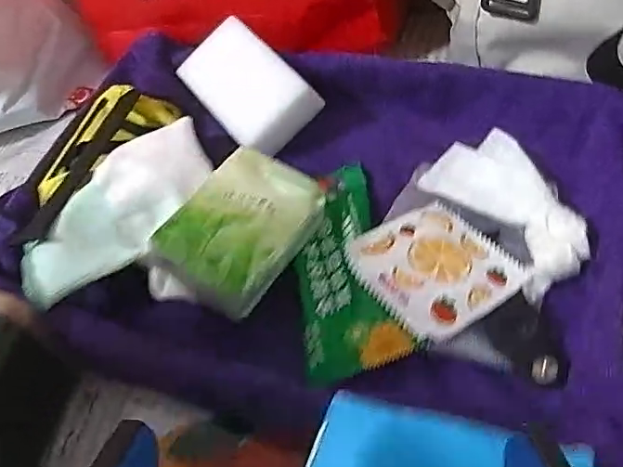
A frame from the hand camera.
- Which direction, right or left, would a robot push the green tissue pack at column 238, row 230 to get it to the purple towel at column 414, row 105?
- right
- Is the white-green cloth at column 108, row 207 to the right of the knotted white tissue at column 516, row 188 or to the left of it, in the image?
- left
- Judging by the image, which way, down or up, should the white sponge block at column 252, row 82 go to reach the green tissue pack at column 238, row 230?
- down
- When the green tissue pack at column 238, row 230 is moved to the green sachet at column 344, row 300, does it go right or left in the photo?
- right
- How far should the fruit-print sachet at column 437, row 267 move left/right, up/down and forward/back, in the camera's frame, to reach where the green tissue pack at column 238, row 230 is? Give it in cm.
- 8.7 centimetres left; 1.6 centimetres up; 0.6 centimetres back
